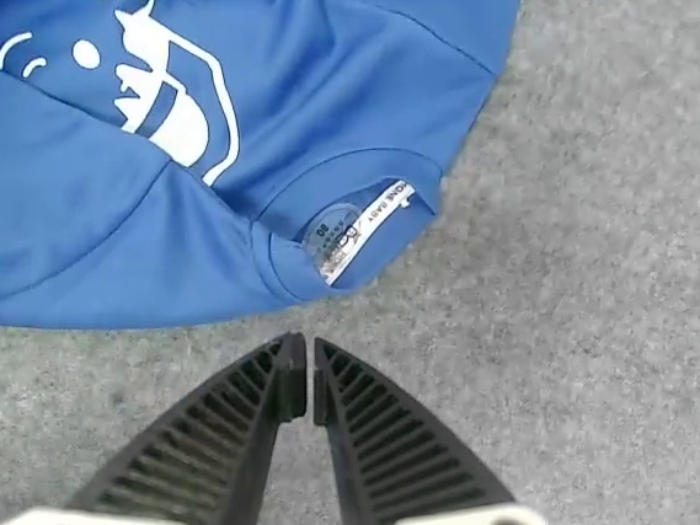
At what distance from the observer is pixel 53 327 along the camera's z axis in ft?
0.802

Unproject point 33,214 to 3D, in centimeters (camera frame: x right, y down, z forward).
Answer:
(-13.7, -2.1, 24.2)

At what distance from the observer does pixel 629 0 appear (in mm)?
303

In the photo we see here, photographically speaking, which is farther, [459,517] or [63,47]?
[63,47]

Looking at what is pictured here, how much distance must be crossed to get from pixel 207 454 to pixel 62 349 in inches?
7.53

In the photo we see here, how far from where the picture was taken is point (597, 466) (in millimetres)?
304

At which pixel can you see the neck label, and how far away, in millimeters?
[356, 228], 267 millimeters

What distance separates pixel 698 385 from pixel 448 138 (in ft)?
0.659

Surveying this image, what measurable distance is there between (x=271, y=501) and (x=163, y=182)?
0.159 metres

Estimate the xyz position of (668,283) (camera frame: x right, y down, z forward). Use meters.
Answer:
(0.177, 0.012, 0.310)

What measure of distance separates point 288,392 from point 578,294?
224 mm

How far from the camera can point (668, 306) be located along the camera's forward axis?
31.1 centimetres

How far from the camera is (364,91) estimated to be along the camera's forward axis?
10.72 inches

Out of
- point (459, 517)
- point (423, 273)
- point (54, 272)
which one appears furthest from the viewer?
point (423, 273)

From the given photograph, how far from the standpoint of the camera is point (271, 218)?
0.852 feet

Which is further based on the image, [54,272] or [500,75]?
[500,75]

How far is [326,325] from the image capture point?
0.274m

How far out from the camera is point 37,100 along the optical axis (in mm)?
245
